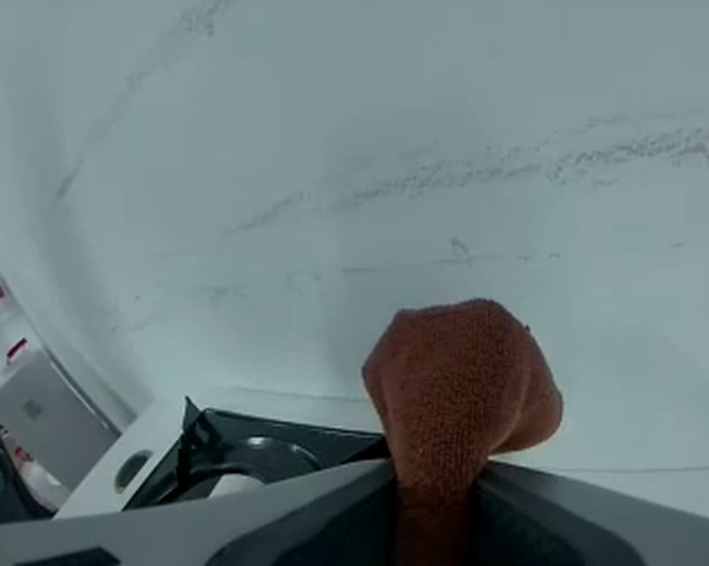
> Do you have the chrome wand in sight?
no
